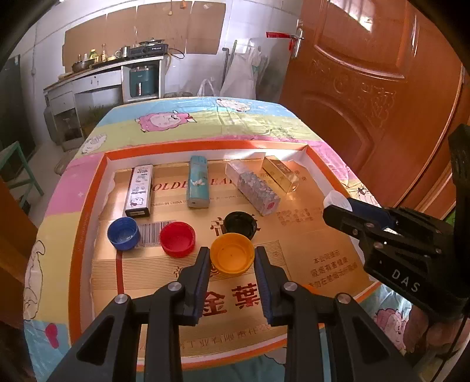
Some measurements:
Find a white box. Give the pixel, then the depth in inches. (139, 191), 6.8 in
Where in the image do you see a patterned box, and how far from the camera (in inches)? (253, 188), 7.4 in
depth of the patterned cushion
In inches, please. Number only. No patterned cushion in view
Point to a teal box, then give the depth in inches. (198, 181), 7.6 in
